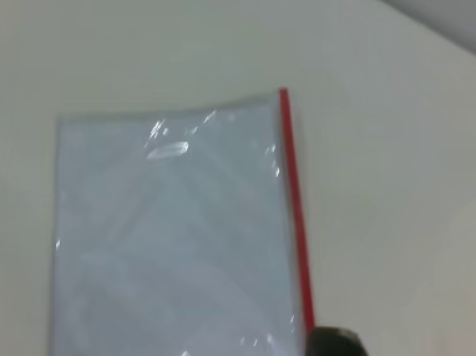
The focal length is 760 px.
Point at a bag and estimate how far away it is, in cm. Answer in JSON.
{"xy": [175, 279], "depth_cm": 68.6}
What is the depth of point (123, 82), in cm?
78.0
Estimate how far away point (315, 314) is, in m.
0.67
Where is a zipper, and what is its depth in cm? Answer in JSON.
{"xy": [295, 217], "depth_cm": 70.3}
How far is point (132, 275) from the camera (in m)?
0.69
